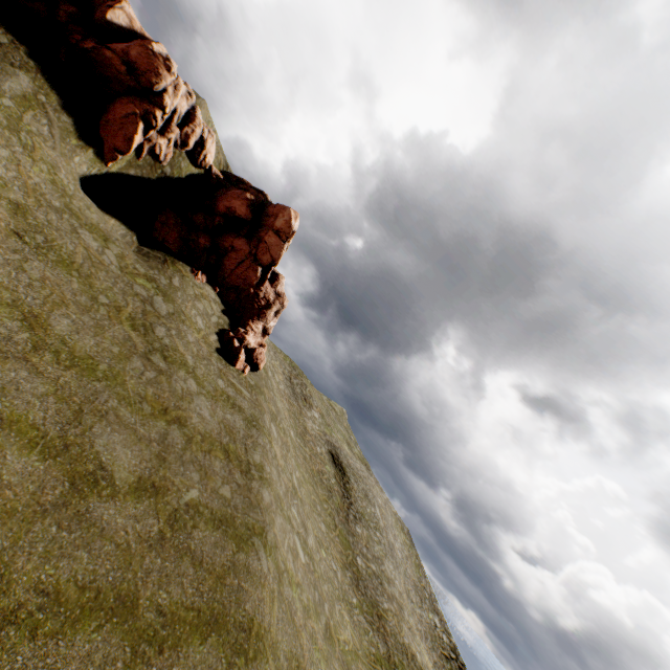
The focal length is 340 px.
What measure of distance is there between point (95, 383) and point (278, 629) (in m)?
11.1

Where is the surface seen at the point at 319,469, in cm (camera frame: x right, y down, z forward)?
(-159, 1413, 3519)

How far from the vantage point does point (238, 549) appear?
1234cm

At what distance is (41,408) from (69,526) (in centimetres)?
335

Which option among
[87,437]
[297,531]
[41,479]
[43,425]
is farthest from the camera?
[297,531]

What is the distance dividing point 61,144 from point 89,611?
58.5 feet

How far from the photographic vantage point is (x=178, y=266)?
2006 cm

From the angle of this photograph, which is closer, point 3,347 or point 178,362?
point 3,347

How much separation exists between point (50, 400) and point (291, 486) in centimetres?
1430

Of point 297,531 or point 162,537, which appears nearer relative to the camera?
point 162,537

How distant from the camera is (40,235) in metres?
12.2

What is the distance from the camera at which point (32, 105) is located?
46.4 ft

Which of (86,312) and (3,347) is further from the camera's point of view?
(86,312)

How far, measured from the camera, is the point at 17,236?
11.4 metres

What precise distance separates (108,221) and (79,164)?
2657 mm

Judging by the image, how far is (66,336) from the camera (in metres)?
11.4

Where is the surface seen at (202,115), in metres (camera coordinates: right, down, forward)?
(-9.43, -15.61, 23.84)

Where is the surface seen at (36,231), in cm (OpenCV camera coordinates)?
(-1082, -373, 1212)

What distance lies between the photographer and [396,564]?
121 ft

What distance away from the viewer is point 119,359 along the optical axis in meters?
12.9

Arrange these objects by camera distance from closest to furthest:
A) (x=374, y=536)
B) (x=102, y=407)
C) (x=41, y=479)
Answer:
(x=41, y=479) → (x=102, y=407) → (x=374, y=536)

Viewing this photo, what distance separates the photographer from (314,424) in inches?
1766

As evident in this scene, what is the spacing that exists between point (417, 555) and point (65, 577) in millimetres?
54142
